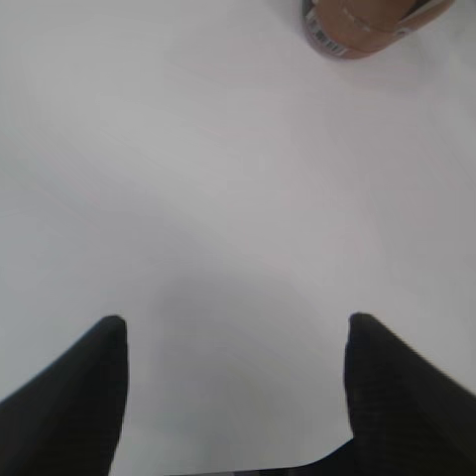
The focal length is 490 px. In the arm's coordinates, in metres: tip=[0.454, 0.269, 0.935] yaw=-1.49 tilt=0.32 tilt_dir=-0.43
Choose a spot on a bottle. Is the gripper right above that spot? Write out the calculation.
Bottle: at (344, 29)
Going straight down, the gripper lands at: (187, 249)
Offset right in the image ≈ 0.077 m
Offset up in the image ≈ 0.116 m
Image right, in the arm's axes = (cos(yaw), sin(yaw)) = (cos(-1.49), sin(-1.49)) = (0.081, -0.997)
Image up, in the arm's axes = (-sin(yaw), cos(yaw)) = (0.997, 0.081)
Move = offset right × image right + offset up × image up = 0.077 × (0.081, -0.997) + 0.116 × (0.997, 0.081) = (0.122, -0.067) m
New position = tip + move = (0.454, 0.269) + (0.122, -0.067) = (0.576, 0.202) m
Distance to move = √(0.122² + (-0.067)²) = 0.139 m
Lined up (within 0.02 m)? 0.139 ≥ 0.02, so no
